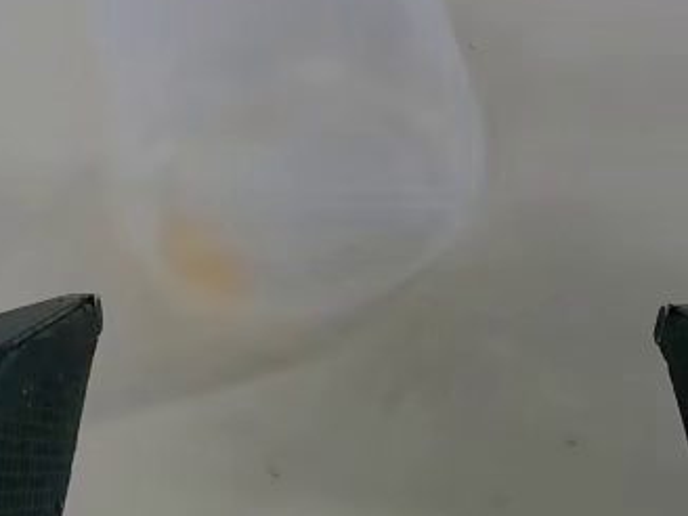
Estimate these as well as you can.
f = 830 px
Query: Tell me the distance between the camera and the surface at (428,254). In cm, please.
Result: Roughly 17.3 cm from the viewpoint.
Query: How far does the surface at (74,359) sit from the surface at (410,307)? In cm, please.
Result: Straight line: 8.6 cm.
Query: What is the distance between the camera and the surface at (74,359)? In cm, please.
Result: Estimated at 9.2 cm.
